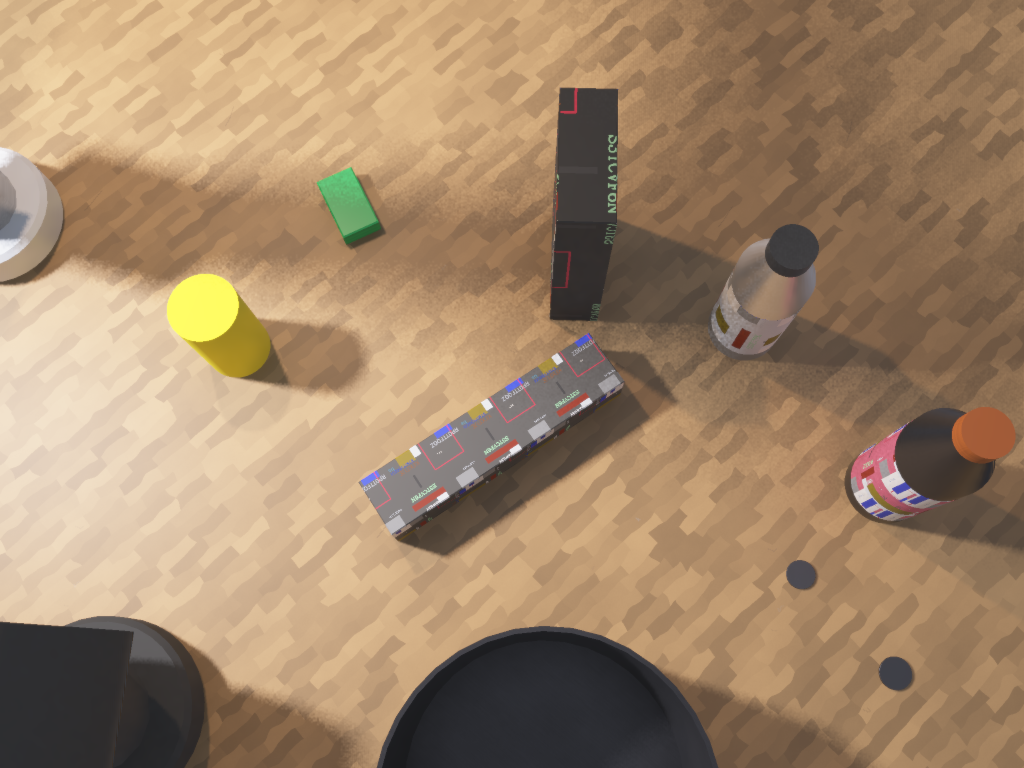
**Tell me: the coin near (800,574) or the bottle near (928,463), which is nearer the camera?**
bottle

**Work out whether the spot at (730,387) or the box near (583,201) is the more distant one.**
spot at (730,387)

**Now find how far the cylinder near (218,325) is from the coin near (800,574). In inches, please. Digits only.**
17.3

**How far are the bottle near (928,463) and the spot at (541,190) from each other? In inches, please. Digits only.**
14.2

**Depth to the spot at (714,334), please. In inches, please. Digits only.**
29.4

